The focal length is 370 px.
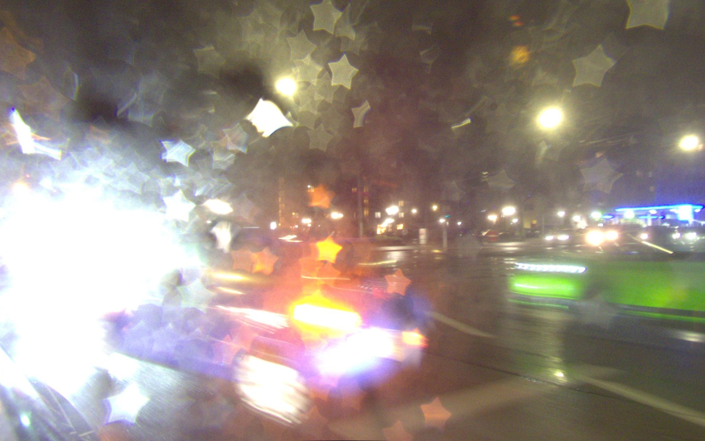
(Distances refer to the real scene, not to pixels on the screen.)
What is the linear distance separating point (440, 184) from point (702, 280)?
218 ft

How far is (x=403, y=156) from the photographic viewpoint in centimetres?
7573

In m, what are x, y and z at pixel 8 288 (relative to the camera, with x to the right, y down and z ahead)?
(-8.72, 1.73, 9.46)

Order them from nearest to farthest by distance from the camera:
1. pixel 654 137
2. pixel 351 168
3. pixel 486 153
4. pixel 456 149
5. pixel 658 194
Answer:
pixel 654 137 < pixel 486 153 < pixel 456 149 < pixel 351 168 < pixel 658 194

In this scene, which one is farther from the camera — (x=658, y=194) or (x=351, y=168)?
(x=658, y=194)

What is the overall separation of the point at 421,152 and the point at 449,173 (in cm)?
628

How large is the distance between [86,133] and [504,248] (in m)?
31.5

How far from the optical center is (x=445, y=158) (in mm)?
70221

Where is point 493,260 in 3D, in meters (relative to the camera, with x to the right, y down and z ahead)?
(8.13, 2.23, 20.30)

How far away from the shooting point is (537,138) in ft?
169

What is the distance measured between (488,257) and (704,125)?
36.2 feet

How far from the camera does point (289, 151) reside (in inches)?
1160

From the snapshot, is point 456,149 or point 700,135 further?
point 700,135

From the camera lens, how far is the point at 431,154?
69.0 meters

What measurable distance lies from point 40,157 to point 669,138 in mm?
63724

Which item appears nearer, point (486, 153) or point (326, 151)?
point (486, 153)

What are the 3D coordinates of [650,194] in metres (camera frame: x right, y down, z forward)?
(58.47, -4.58, 70.58)

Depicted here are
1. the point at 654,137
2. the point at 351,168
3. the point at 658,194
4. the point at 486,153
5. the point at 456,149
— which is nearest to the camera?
the point at 654,137

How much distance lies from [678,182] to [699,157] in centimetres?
612

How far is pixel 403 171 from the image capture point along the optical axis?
221ft

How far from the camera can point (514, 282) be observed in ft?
28.4

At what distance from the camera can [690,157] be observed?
2953 inches

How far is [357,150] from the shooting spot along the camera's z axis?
37.6 metres
